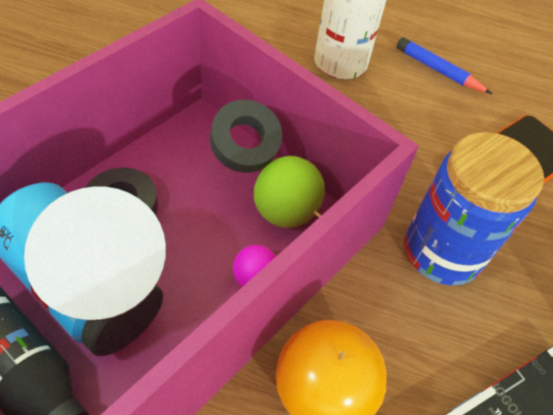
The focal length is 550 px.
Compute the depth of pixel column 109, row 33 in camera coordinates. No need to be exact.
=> 67 cm
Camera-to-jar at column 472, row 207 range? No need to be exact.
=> 42 cm
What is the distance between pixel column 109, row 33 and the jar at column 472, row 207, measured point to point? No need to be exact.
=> 48 cm
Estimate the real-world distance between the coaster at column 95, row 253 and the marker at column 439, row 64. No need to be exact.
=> 48 cm
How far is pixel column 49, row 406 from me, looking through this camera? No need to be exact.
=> 38 cm
